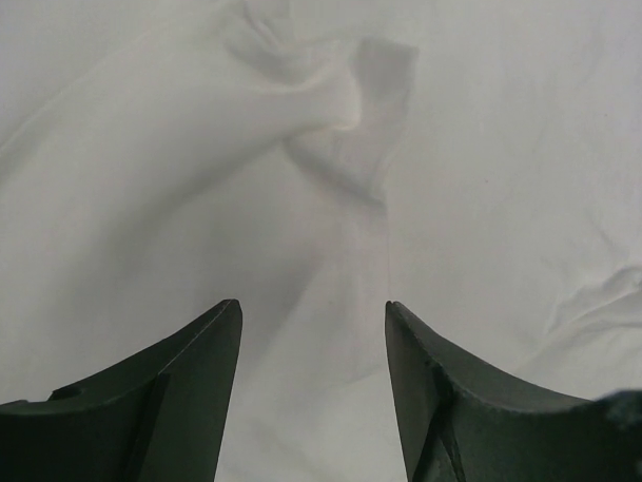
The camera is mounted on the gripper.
Query: Check which of the point at 70,379 and the point at 39,168 is farther from the camera.
Result: The point at 70,379.
Query: Check which of the point at 23,137 and the point at 35,369 is farther from the camera.
Result: The point at 35,369.
Query: Check which of the point at 472,218 and the point at 111,253 is farther from the camera.
Result: The point at 472,218.
Query: depth from camera for the point at 115,264
I need it in centimeters.
Result: 17.1 centimetres.
Query: What is the Euclidean distance between the point at 115,264 and the point at 111,253? I need it in centimeters.
Result: 0.5 centimetres.
Query: how far is the point at 35,369 from the point at 23,137 in real life
I need it in centimeters.
Result: 9.6 centimetres.
